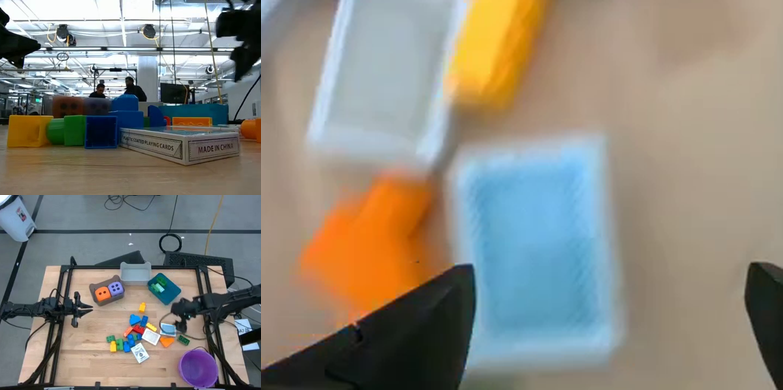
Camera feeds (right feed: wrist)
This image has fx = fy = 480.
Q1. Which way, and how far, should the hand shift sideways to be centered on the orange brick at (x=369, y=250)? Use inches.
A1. left 4

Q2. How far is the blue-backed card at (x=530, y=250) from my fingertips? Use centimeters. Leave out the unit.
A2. 10

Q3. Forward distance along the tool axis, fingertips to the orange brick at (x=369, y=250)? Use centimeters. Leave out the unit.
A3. 9

